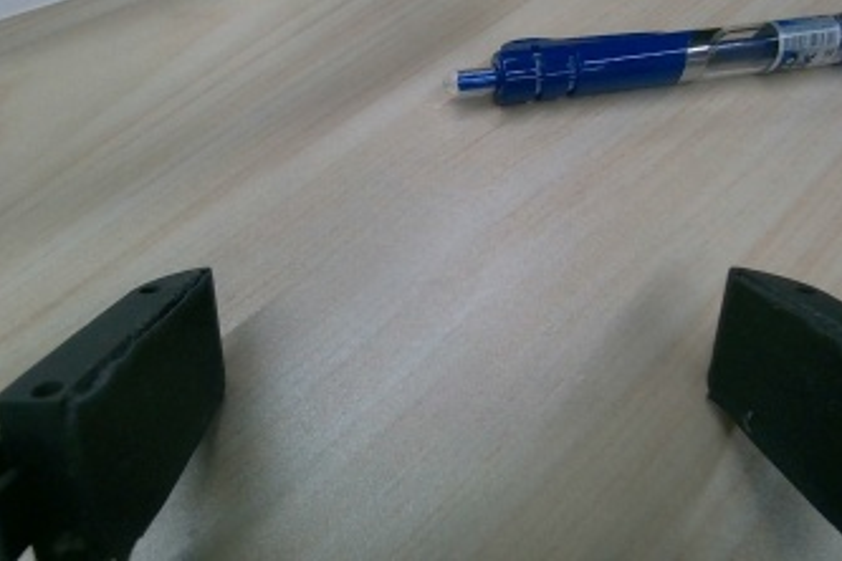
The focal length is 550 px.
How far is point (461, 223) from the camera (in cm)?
11.5
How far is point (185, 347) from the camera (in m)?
0.076
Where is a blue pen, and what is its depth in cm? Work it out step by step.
Position in the image: (544, 69)
Endpoints: (696, 31), (702, 79)
Apparent span = sqrt((702 - 696)^2 + (79 - 31)^2) = 48 px
True span ≈ 1.1 cm
Distance from the camera = focal length * true span / apparent span = 550 * 1.1 / 48 = 12.6 cm
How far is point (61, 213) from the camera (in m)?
0.117
